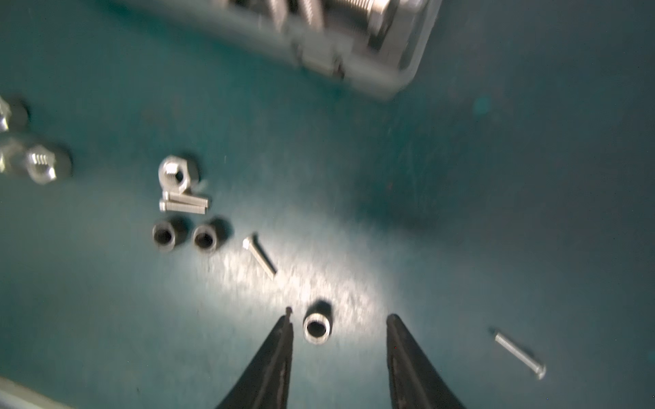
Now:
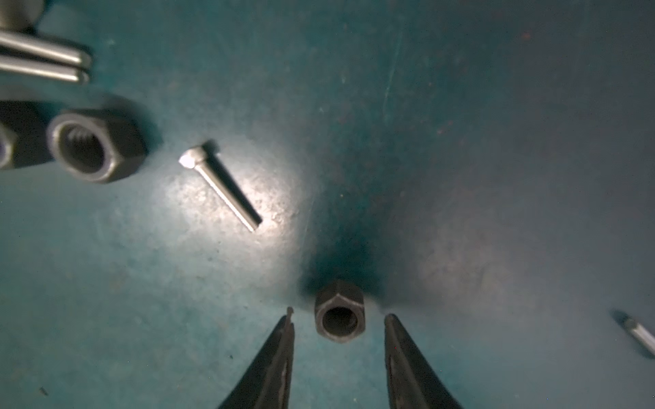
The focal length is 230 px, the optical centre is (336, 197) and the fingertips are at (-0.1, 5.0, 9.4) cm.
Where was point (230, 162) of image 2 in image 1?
[264, 242]
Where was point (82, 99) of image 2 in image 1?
[204, 218]
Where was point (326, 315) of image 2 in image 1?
[309, 325]
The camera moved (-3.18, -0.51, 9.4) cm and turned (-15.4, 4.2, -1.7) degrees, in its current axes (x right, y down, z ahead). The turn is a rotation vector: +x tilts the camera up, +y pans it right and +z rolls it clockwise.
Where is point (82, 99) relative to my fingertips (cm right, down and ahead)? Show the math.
In image 1: (204, 218)
Lens distortion: small
Corrected for the turn = (204, 218) rotated by (15.4, -4.2, 1.7) degrees = (179, 151)
Shift in x = 179 - 82 = 97 px
Pixels from centre = 179 - 336 = -157 px
Depth = (focal length * move right - pixels from centre * move ahead) / shift = (230 * (-3.18) - (-157) * 9.4) / 97 = (-731.4 - (-1475.8)) / 97 = 744.4 / 97 = 7.7 cm
Right of the camera ≈ -8.6 cm
Down from the camera ≈ -3.1 cm
From the fingertips = (right, down, depth) - fingertips = (-8.6, -3.1, 7.7) - (-0.1, 5.0, 9.4) = (-8.5, -8.1, -1.7) cm
Between the fingers? no
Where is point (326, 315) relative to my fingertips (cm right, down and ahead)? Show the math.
In image 1: (309, 325)
Lens distortion: small, but non-square pixels can throw off triangulation
Depth by eye ≈ 9.9 cm
Right of the camera ≈ -0.5 cm
Down from the camera ≈ 4.8 cm
From the fingertips = (right, down, depth) - fingertips = (-0.5, 4.8, 9.9) - (-0.1, 5.0, 9.4) = (-0.4, -0.2, 0.5) cm
Between the fingers? maybe
